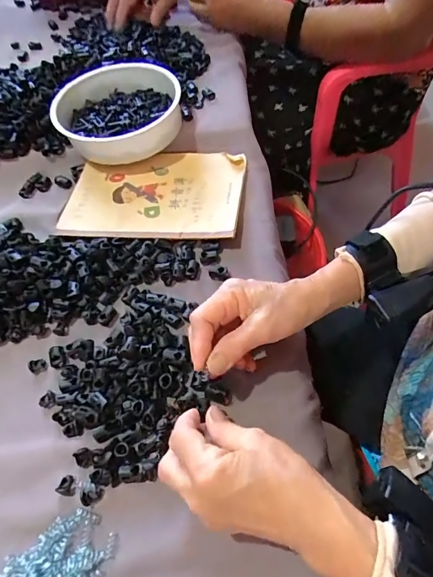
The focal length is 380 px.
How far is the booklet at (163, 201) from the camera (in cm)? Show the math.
Opposite edges: (68, 199), (241, 197)
Physical span ≈ 21.2 cm
Apparent span = √((241 − 68)² + (199 − 197)²) = 173 px
Distance = focal length × physical span ÷ apparent span = 380 × 21.2 ÷ 173 = 46.6 cm
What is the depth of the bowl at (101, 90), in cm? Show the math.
Opposite edges: (49, 114), (182, 114)
Physical span ≈ 17.6 cm
Apparent span = 182 − 49 = 133 px
Distance = focal length × physical span ÷ apparent span = 380 × 17.6 ÷ 133 = 50.3 cm
